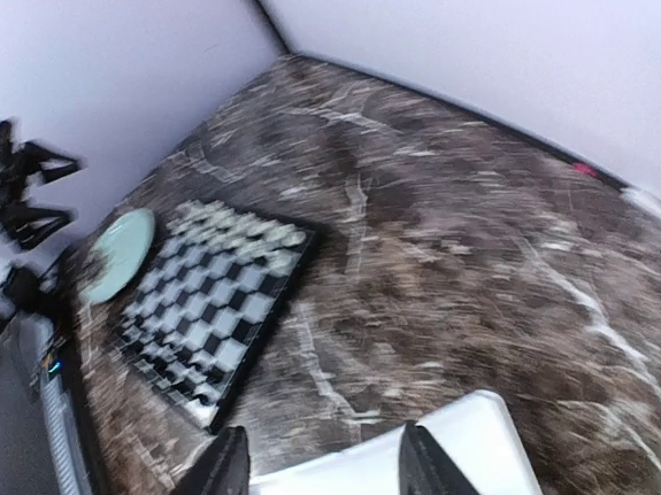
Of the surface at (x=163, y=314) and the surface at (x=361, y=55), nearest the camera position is the surface at (x=163, y=314).
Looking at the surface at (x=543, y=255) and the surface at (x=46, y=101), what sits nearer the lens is the surface at (x=543, y=255).
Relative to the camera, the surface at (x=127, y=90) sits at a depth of 74 centimetres.
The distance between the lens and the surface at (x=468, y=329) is 36 centimetres.
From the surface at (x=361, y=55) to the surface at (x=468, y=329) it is 49 centimetres.
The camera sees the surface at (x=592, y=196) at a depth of 37 centimetres.
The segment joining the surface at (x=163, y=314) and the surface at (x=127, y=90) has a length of 54 centimetres.
